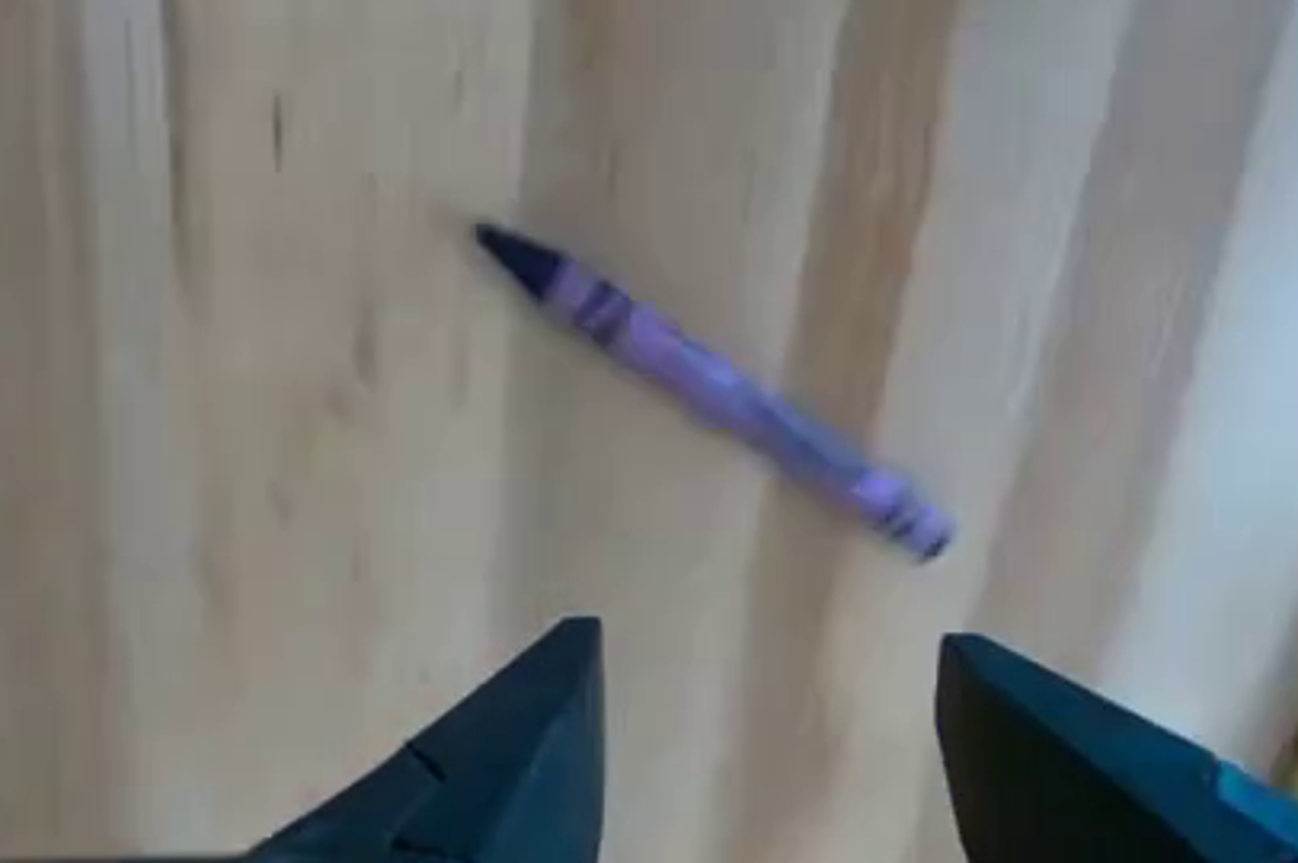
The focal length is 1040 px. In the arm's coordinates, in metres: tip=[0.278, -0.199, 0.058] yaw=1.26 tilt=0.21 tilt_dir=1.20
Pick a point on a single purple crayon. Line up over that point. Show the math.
Single purple crayon: pixel (714, 391)
Where the gripper would land: (679, 460)
Offset right in the picture ≈ 0.006 m
Offset up in the picture ≈ 0.011 m
Picture right, in the arm's axes = (cos(yaw), sin(yaw)) = (cos(1.26), sin(1.26)) = (0.306, 0.952)
Picture up, in the arm's axes = (-sin(yaw), cos(yaw)) = (-0.952, 0.306)
Move = offset right * picture right + offset up * picture up = 0.006 * (0.306, 0.952) + 0.011 * (-0.952, 0.306) = (-0.009, 0.009) m
New position = tip + move = (0.278, -0.199) + (-0.009, 0.009) = (0.269, -0.190) m
Distance to move = sqrt((-0.009)^2 + 0.009^2) = 0.013 m
Lined up already (within 0.02 m)? 0.013 < 0.02, so yes
